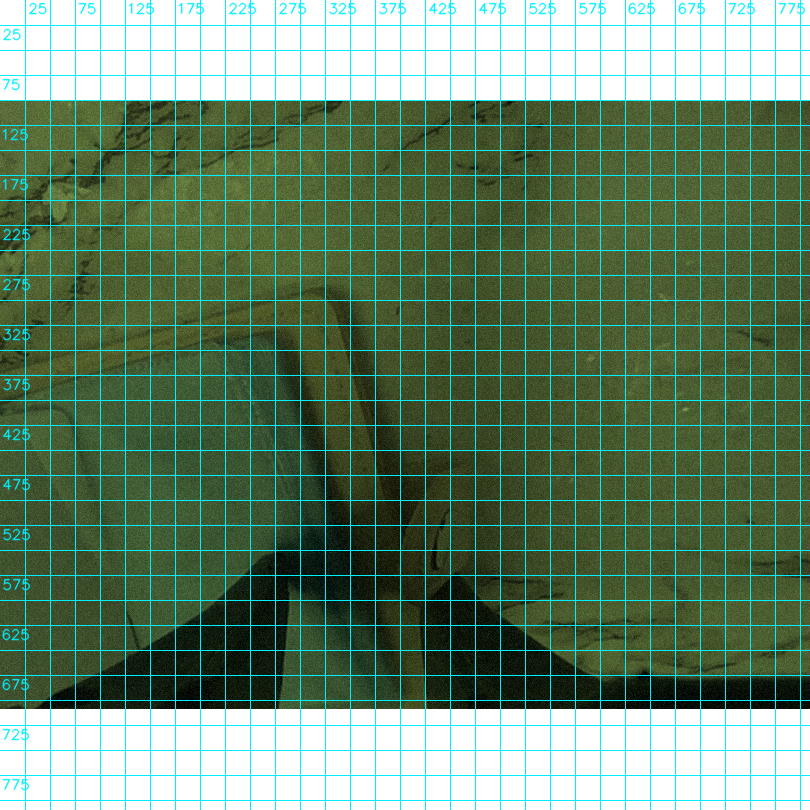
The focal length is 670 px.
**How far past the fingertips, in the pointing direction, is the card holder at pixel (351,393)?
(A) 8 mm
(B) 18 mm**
(B)

